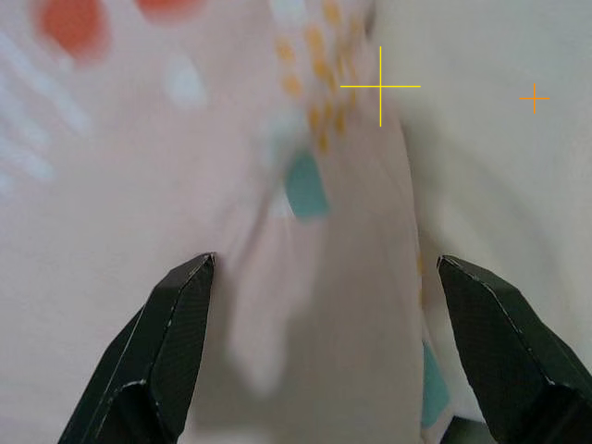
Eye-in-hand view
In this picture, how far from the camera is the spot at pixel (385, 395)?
13 cm.
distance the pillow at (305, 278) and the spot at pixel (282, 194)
3 cm.
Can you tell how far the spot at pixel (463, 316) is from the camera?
10 cm.
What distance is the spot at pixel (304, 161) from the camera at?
12 cm.
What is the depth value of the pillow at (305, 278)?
12 cm.
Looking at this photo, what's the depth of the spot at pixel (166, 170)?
11 cm.
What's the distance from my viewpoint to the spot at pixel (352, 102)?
13 cm.
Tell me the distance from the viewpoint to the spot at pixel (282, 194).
12 cm.
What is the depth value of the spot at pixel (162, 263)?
11 cm.
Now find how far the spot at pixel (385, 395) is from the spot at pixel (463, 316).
4 cm.
